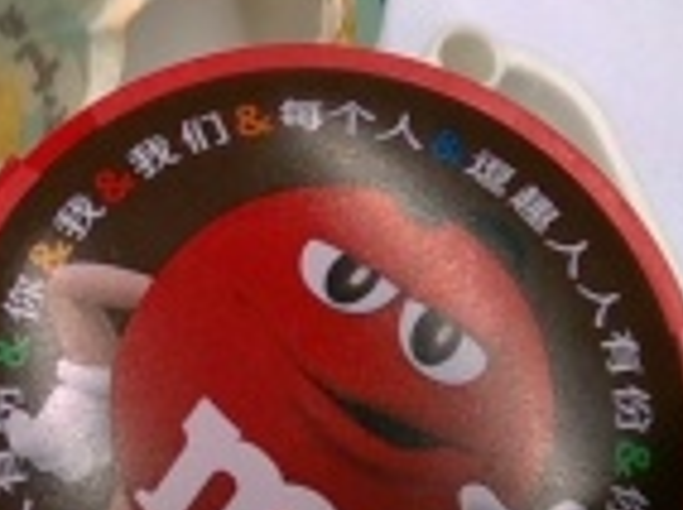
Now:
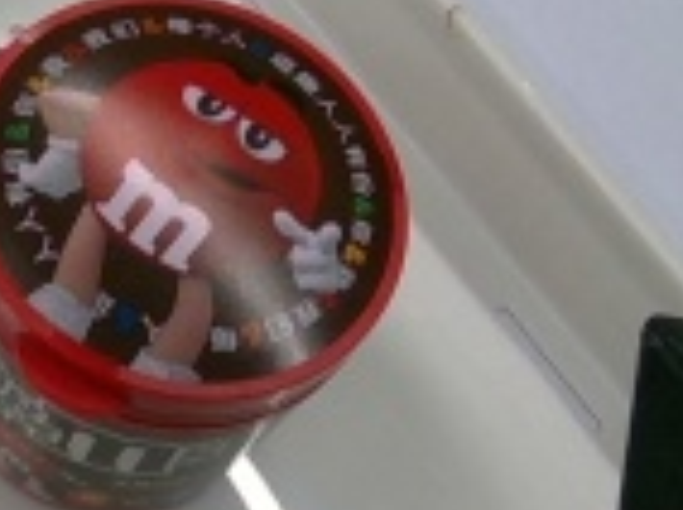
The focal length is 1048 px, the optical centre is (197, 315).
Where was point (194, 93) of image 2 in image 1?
moved
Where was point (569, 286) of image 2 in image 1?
out of view
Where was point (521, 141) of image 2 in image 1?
out of view
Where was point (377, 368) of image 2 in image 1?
out of view
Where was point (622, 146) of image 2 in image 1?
out of view
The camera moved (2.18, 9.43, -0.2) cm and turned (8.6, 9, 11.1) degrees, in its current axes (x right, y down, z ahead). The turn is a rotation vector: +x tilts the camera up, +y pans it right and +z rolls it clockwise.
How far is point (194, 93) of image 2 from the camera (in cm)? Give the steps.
Match in image 1: it moved, so can't triangulate
Depth ~ 14.7 cm
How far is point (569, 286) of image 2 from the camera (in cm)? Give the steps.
Match in image 1: out of view, so can't triangulate
Depth ~ 23.4 cm
